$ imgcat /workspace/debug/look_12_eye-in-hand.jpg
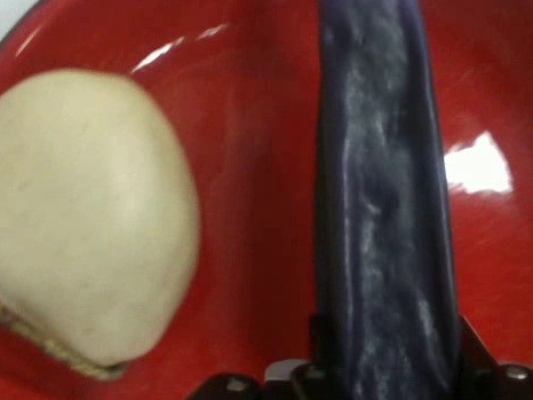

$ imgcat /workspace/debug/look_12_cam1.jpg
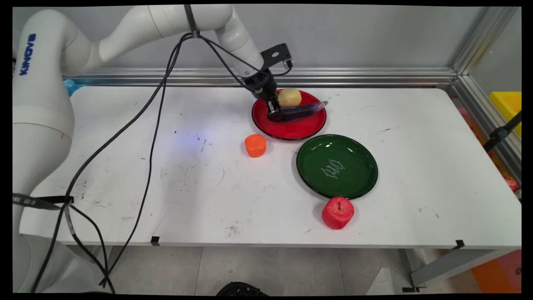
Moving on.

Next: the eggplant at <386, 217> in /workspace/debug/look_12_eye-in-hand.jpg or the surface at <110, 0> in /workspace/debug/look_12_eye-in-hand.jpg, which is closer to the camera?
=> the eggplant at <386, 217> in /workspace/debug/look_12_eye-in-hand.jpg
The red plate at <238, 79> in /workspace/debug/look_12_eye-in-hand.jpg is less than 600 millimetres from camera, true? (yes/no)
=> yes
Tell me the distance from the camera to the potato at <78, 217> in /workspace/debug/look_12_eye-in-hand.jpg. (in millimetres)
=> 190 millimetres
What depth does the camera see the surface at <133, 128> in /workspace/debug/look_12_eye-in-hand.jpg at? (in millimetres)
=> 197 millimetres
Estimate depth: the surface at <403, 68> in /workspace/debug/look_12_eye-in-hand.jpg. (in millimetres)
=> 168 millimetres
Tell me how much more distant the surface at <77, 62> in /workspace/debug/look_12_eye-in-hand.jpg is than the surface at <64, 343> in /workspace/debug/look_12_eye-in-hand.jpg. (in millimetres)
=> 37 millimetres
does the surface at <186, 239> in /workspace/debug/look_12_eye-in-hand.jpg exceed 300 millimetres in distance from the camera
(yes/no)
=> no
